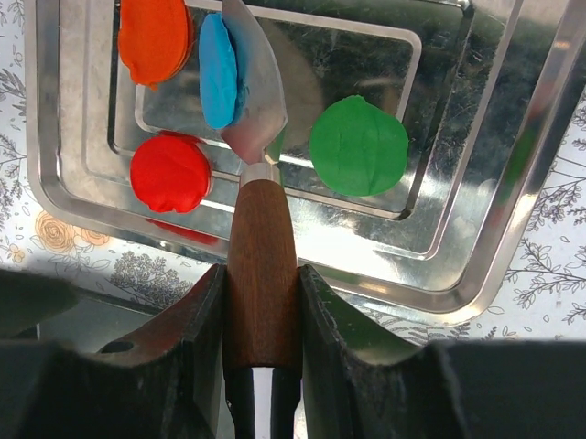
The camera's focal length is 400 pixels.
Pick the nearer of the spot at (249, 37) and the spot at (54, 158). the spot at (249, 37)
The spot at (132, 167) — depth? around 28.4 cm
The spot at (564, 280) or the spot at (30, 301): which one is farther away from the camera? the spot at (564, 280)
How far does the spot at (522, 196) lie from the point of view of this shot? around 24.1 cm
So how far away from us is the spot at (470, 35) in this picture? around 22.9 cm
